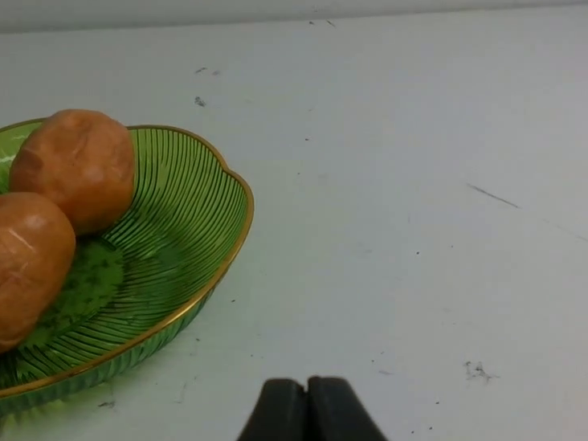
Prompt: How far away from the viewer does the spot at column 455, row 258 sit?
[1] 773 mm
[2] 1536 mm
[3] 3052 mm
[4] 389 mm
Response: 4

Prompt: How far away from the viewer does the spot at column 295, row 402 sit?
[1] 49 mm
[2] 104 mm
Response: 2

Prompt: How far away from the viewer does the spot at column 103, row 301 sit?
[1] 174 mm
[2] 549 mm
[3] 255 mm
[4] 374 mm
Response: 4

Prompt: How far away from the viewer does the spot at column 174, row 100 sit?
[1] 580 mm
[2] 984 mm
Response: 1

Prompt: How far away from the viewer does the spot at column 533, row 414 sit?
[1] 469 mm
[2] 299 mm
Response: 2

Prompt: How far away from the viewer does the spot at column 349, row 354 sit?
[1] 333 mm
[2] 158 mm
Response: 1

